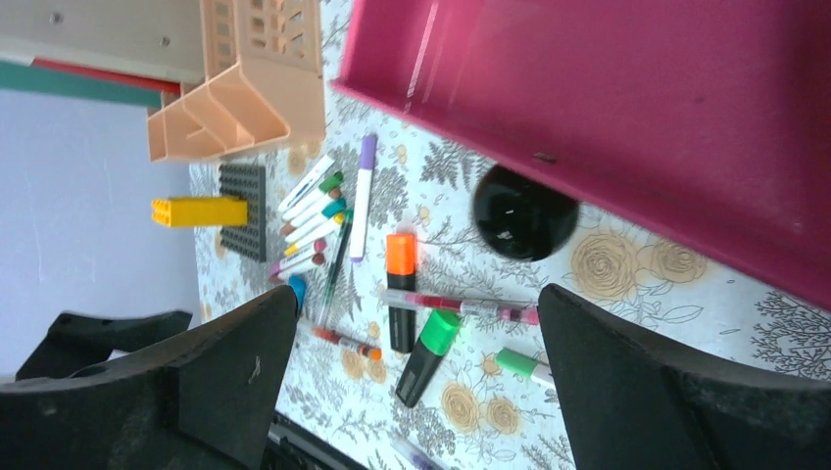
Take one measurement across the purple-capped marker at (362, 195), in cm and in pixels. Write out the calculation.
Actual span ≈ 12.3 cm
Opposite edges: (355, 262), (370, 134)
Span in the image = √((370 - 355)² + (262 - 134)²) = 129 px
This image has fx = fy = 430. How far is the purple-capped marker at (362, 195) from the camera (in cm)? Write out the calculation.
Depth = focal length · actual span / span in the image = 430 · 12.3 / 129 = 41.0 cm
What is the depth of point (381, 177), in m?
0.394
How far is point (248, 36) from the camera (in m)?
0.384
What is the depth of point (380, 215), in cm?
39.8
